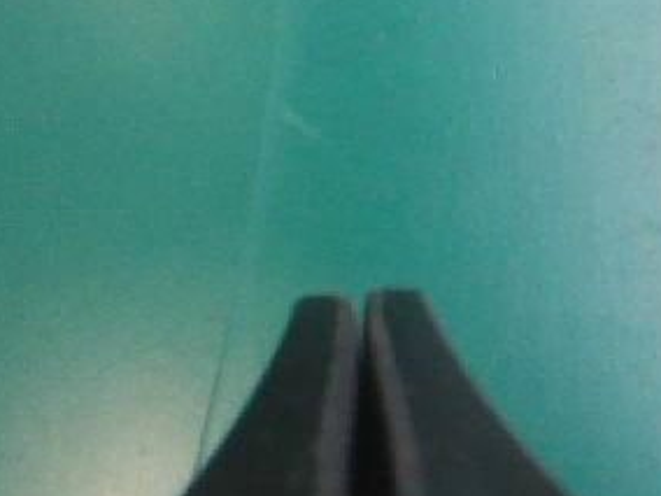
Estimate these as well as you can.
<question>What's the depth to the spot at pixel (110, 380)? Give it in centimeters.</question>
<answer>33.9</answer>
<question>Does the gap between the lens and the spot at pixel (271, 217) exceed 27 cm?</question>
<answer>yes</answer>
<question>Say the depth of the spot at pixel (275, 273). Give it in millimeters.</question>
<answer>332</answer>
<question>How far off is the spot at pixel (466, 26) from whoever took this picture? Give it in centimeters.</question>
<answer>33.0</answer>
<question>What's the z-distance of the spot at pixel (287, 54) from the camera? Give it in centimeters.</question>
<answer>34.1</answer>
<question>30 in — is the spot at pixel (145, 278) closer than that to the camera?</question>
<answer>yes</answer>
